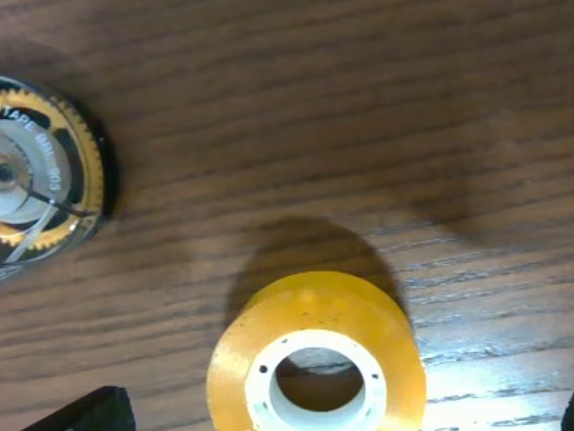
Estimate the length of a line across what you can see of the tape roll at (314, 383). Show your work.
True size ≈ 5.5 cm
Edges: (212, 418), (417, 350)
Size in pixels = sqrt((417 - 212)^2 + (418 - 350)^2) = 216 px
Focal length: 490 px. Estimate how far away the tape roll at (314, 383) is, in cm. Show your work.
Distance = focal length * true size / size in pixels = 490 * 5.5 / 216 = 12.5 cm
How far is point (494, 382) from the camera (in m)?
0.139
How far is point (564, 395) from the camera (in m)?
0.139
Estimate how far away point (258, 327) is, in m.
0.118
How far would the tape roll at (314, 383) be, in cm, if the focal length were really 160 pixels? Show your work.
Distance = focal length * true size / size in pixels = 160 * 5.5 / 216 = 4.1 cm
